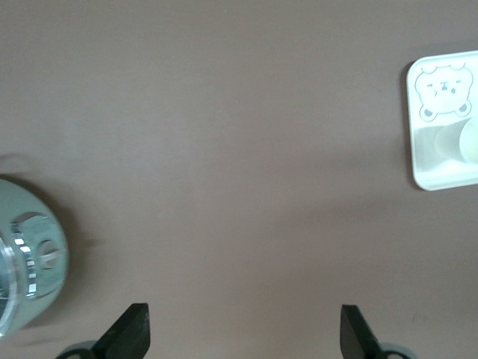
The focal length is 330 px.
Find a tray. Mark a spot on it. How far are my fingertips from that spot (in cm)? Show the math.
Where the fingertips would meet: pixel (244, 322), depth ~ 16.4 cm
Tray: pixel (430, 166), depth ~ 56.5 cm
Ahead = object depth - fingertip depth = 56.5 - 16.4 = 40.1 cm
Right of the fingertips ~ 29.9 cm
Down from the fingertips ~ -11.9 cm
Straight-line distance = sqrt(ahead**2 + right**2 + down**2) = sqrt(40.1**2 + 29.9**2 + (-11.9)**2) = 51.4 cm
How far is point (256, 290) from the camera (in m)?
0.576
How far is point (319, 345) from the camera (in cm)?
59.9
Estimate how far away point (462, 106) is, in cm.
55.5
